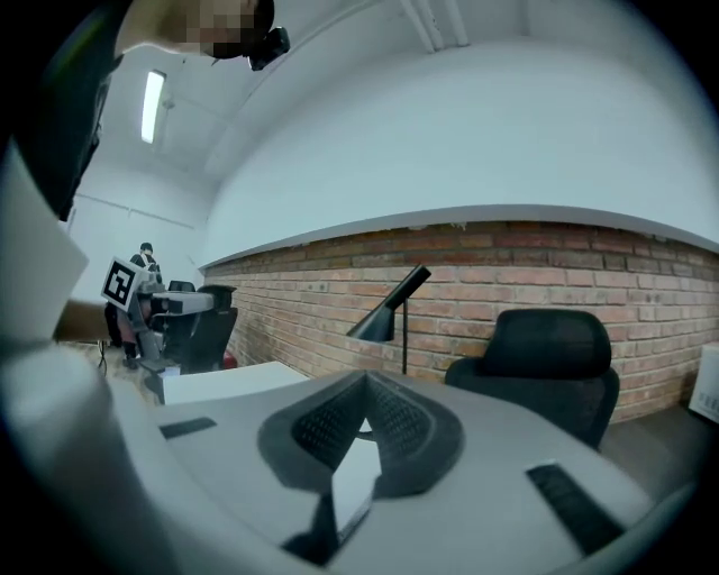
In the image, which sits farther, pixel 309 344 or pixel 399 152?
pixel 309 344

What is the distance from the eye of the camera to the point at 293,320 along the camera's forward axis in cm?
89.5

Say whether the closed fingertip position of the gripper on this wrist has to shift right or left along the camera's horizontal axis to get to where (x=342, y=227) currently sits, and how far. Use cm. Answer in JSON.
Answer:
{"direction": "left", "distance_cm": 8.6}

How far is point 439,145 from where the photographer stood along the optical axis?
472mm

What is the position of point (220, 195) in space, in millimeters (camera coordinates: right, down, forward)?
(-2614, -1614, 2319)

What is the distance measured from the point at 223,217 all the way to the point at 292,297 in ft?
6.45

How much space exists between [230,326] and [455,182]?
4.951ft

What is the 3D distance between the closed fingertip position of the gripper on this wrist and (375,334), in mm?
355

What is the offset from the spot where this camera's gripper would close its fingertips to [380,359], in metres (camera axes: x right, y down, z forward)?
(0.063, 0.230, 0.504)

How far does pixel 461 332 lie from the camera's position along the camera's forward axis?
49.2cm

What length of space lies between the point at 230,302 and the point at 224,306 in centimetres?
5.5

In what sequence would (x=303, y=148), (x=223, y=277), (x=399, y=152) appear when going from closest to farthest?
(x=399, y=152) → (x=303, y=148) → (x=223, y=277)

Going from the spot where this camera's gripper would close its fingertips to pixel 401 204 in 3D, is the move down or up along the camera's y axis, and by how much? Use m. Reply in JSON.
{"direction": "up", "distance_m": 0.312}

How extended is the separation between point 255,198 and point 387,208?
130.0 centimetres

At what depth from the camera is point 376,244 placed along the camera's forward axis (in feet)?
2.29

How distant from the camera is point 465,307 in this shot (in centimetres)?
49.8

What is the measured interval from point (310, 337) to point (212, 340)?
711 mm

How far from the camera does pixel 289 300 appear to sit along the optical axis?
941 mm

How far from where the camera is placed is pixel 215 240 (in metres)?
1.82

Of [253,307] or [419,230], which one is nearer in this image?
[419,230]

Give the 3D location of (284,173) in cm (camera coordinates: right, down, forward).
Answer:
(-56.4, -78.2, 100.1)

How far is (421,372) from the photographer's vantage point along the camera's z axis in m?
0.53

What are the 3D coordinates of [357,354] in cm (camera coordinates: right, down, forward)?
(-3.1, 28.1, 66.1)

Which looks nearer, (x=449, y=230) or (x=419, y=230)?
(x=449, y=230)

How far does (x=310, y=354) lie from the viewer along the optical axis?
0.79 metres

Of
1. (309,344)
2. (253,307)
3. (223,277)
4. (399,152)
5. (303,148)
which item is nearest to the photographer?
(399,152)

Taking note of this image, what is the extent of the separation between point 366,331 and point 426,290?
0.863 feet
